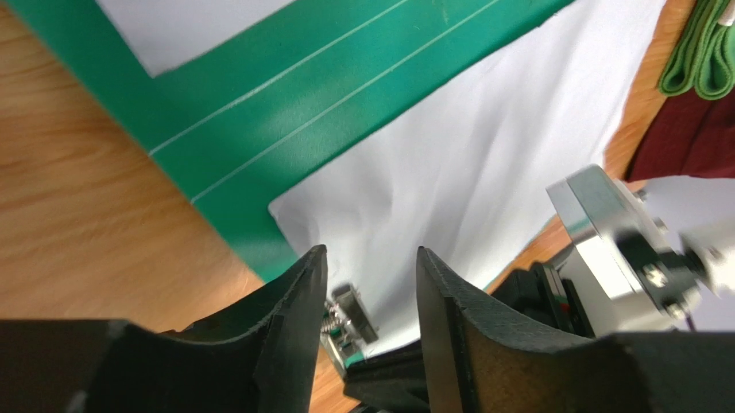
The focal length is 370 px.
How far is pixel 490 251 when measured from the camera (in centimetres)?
31.3

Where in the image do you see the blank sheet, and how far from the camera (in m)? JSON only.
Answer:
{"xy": [483, 171], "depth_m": 0.237}

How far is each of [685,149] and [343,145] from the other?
491 mm

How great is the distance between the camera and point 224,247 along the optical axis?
0.454ft

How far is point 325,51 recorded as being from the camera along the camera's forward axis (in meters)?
0.124

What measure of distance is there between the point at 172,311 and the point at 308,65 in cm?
10.2

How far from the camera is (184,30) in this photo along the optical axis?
3.74 inches

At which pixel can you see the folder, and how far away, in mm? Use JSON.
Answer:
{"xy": [285, 111], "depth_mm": 126}

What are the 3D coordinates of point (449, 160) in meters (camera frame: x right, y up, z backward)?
(0.042, 0.027, -0.206)

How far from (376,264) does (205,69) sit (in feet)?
0.440

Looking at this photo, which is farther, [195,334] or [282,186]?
[282,186]

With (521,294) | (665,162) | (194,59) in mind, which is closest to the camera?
(194,59)

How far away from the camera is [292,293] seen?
96 mm

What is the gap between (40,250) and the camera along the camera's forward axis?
0.099m

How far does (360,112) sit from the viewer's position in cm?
14.8

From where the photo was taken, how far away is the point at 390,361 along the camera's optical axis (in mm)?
207

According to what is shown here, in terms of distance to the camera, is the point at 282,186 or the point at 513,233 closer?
the point at 282,186

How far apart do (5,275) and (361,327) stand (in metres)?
0.164

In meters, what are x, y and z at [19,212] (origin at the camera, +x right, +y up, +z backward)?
(-0.088, -0.001, -0.092)
